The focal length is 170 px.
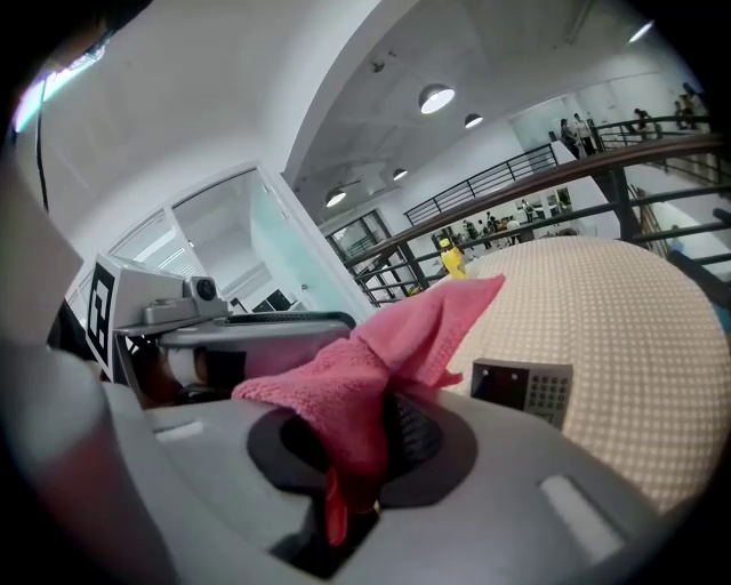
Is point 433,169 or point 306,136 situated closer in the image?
point 306,136

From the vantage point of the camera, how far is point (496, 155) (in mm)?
4040

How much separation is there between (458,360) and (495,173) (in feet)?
23.547

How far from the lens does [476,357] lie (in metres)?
0.359

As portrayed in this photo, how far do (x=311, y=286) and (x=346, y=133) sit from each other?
155.91 inches

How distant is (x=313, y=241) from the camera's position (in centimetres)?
169.9

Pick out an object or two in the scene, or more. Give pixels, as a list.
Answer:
- cloth [390,354]

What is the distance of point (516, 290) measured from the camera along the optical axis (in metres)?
0.432

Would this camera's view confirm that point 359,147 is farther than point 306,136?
Yes

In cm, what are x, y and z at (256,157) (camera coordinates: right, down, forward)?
(-119.4, -141.7, 138.6)

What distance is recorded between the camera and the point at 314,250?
5.594ft

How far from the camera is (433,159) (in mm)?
5347

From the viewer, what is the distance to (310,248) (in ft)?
5.637

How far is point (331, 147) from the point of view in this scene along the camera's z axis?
11.934ft

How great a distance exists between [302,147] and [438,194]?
20.438 feet

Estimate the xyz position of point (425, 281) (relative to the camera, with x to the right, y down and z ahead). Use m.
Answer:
(0.496, -0.058, 1.415)

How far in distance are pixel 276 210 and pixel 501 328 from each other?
6.841ft

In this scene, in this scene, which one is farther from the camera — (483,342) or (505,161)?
(505,161)
